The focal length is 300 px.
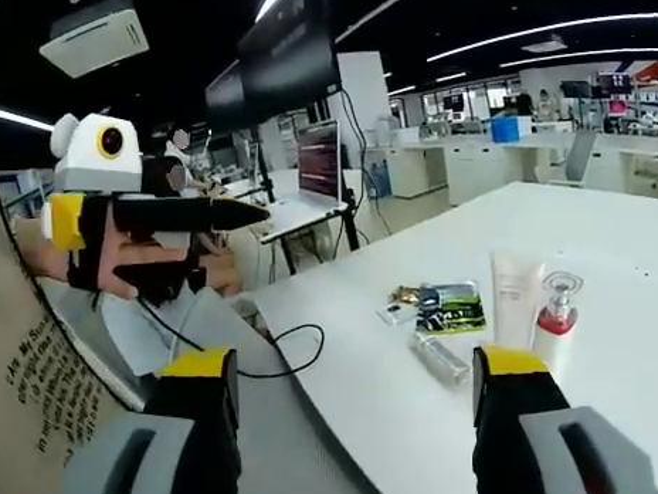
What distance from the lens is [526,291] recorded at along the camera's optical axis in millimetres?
250

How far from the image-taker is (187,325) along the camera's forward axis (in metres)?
0.35

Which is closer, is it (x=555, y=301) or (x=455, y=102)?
(x=555, y=301)

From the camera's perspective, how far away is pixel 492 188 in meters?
2.54

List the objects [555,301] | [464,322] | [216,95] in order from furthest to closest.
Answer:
[216,95], [464,322], [555,301]

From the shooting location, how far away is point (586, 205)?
2.273 feet

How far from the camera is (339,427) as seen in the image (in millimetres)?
327

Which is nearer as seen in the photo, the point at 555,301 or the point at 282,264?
the point at 555,301

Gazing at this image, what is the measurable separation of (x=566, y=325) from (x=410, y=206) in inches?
135.92

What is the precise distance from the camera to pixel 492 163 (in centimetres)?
244.1

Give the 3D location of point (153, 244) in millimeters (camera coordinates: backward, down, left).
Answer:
(-224, 2, 150)

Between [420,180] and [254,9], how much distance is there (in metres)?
3.03

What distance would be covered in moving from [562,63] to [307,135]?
6299 millimetres

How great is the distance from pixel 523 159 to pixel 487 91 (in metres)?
3.49

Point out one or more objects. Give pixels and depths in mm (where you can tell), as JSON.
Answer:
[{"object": "stand", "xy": [349, 223], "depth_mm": 1033}, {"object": "black cable", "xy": [322, 341]}, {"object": "white tube", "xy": [515, 297], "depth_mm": 261}, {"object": "small clear bottle", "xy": [441, 357]}, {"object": "red collar", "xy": [556, 324], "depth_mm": 216}, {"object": "green packet", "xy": [447, 304], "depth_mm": 507}]

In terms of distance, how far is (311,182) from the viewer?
0.98 metres

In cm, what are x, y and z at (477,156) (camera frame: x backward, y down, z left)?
(-259.3, -87.5, -146.0)

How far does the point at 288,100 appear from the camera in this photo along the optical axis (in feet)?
2.49
